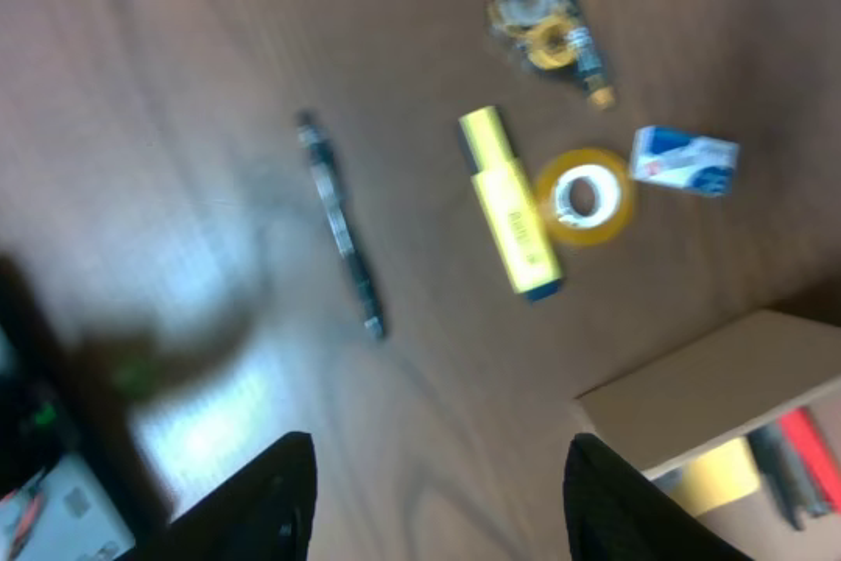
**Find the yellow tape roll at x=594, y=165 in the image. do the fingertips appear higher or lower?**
lower

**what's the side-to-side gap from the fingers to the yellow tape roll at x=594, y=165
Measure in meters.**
right: 0.090

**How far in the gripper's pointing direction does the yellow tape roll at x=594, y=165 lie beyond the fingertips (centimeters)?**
21.8

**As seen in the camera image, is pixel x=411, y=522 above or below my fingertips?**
below

